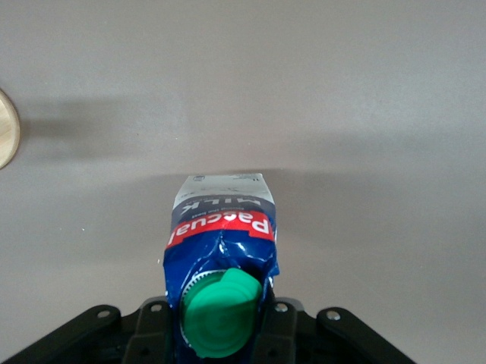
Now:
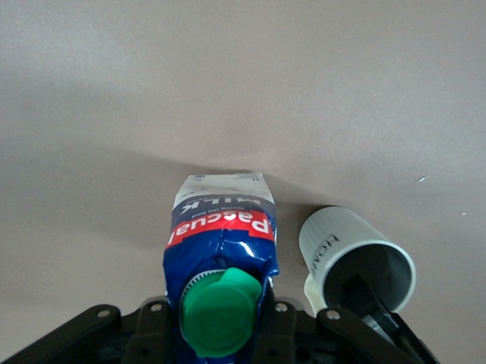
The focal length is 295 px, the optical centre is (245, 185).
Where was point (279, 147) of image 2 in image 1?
[464, 182]
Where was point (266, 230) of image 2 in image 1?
moved
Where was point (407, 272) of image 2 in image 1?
out of view
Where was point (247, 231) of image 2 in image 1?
moved
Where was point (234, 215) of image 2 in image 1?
moved
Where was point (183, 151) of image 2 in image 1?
[396, 205]
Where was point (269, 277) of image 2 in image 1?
on the gripper
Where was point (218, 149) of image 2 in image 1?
[420, 196]
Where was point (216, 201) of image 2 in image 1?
moved
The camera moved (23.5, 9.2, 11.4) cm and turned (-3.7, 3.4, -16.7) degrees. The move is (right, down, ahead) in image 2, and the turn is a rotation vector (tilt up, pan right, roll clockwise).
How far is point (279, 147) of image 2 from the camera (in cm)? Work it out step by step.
In image 1: (464, 182)
Lens distortion: small
Without the rotation = (464, 182) rotated by (3.7, -3.4, 16.7) degrees = (432, 222)
Shift in x = 432 - 279 = 153 px
Pixels from centre = 432 - 245 = 187 px
Depth = (focal length * move right - pixels from centre * move ahead) / shift = (295 * 23.5 - 187 * 11.4) / 153 = (6932.5 - 2131.8) / 153 = 4800.7 / 153 = 31.4 cm
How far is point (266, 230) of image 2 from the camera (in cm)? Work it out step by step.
In image 1: it moved, so can't triangulate
Depth ~ 13.5 cm
